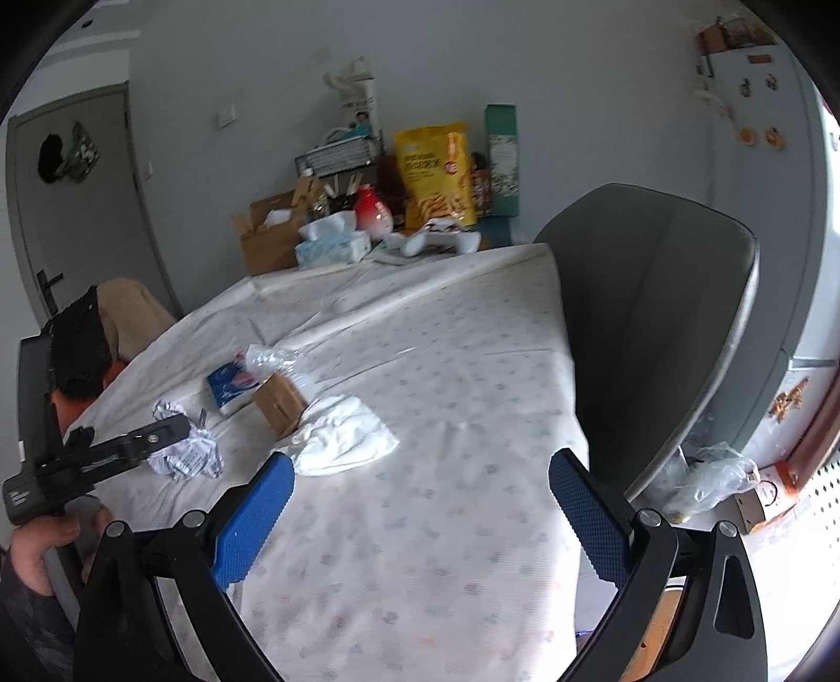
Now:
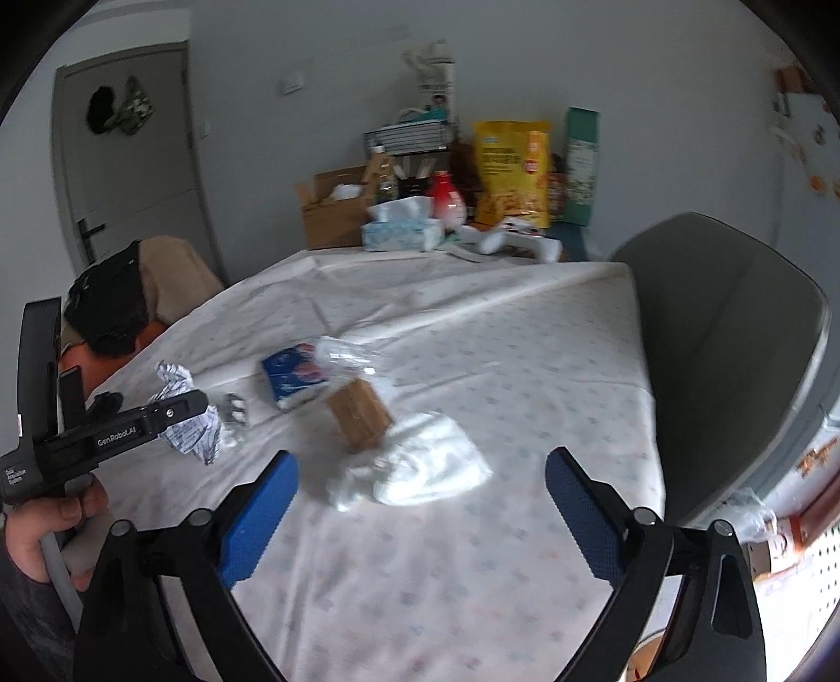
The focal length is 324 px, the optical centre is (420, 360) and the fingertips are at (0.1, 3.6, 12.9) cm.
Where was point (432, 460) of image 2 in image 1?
[341, 435]
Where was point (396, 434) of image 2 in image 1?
[309, 416]
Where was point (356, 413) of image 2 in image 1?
[276, 403]
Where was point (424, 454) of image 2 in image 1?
[334, 430]
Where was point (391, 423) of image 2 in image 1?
[306, 408]
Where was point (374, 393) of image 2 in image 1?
[291, 386]
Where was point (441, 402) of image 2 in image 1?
[358, 389]
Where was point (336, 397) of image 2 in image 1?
[259, 393]
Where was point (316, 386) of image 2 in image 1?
[251, 391]
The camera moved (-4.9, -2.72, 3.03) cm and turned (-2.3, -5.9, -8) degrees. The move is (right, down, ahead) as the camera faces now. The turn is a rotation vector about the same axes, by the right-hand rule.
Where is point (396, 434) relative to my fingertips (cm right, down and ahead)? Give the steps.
Same point in image 1: (309, 416)
Lens distortion: too large to triangulate
Depth ≈ 21.6 cm
Right of the camera = (x − centre x) × depth / focal length = (396 − 420) × 21.6 / 324 = -1.6 cm
Down from the camera = (y − centre y) × depth / focal length = (434 − 360) × 21.6 / 324 = 4.9 cm
Offset = (right, down, depth) − fingertips = (-1.6, 4.9, 21.6) − (0.1, 3.6, 12.9) = (-1.7, 1.3, 8.7) cm
Would closing now pinch that exact spot? no
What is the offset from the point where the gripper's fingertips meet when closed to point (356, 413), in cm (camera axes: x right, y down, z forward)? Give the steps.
Same point in image 1: (276, 403)
Lens distortion: too large to triangulate
Depth ≈ 22.4 cm
Right of the camera ≈ -4.5 cm
Down from the camera ≈ 3.8 cm
Offset = (right, down, depth) − fingertips = (-4.5, 3.8, 22.4) − (0.1, 3.6, 12.9) = (-4.6, 0.2, 9.5) cm
Would closing now pinch that exact spot? no
